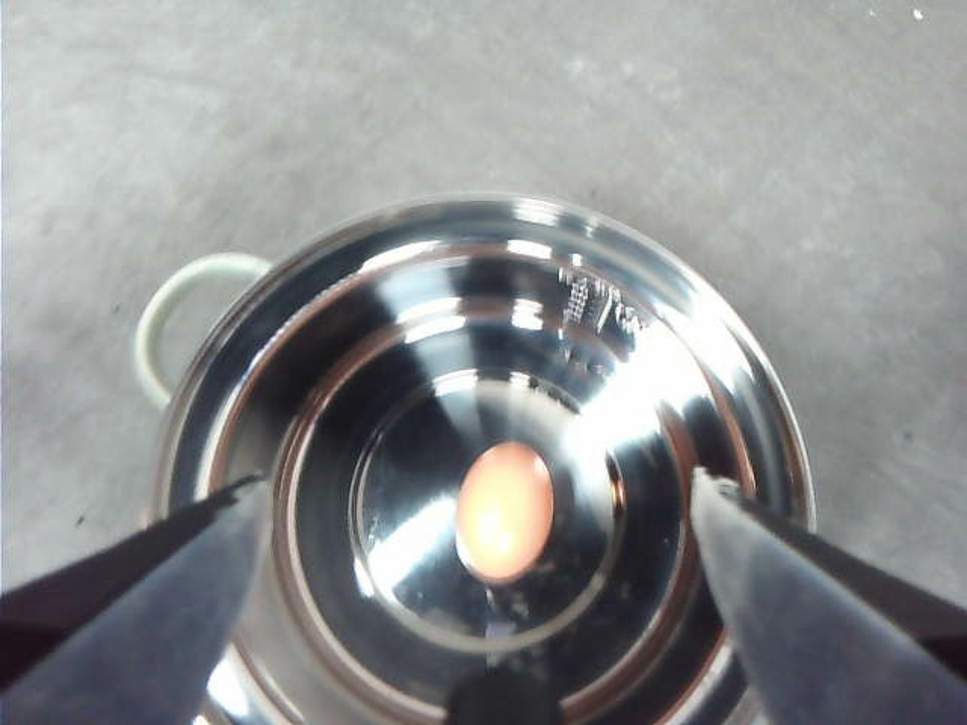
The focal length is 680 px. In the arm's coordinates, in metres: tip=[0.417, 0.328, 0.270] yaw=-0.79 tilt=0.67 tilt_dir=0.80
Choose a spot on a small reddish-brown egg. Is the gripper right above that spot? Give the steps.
Small reddish-brown egg: at (505, 511)
Where the gripper would land: (498, 537)
Error right in the picture: about 0.003 m
Error up in the picture: about 0.013 m
Picture right, in the arm's axes = (cos(yaw), sin(yaw)) = (cos(-0.79), sin(-0.79)) = (0.704, -0.710)
Picture up, in the arm's axes = (-sin(yaw), cos(yaw)) = (0.710, 0.704)
Move = error right * picture right + error up * picture up = 0.003 * (0.704, -0.710) + 0.013 * (0.710, 0.704) = (0.011, 0.007) m
Goal = tip + move = (0.417, 0.328) + (0.011, 0.007) = (0.428, 0.335) m
Distance to move = sqrt(0.011^2 + 0.007^2) = 0.013 m
Lined up (within 0.02 m)? 0.013 < 0.02, so yes
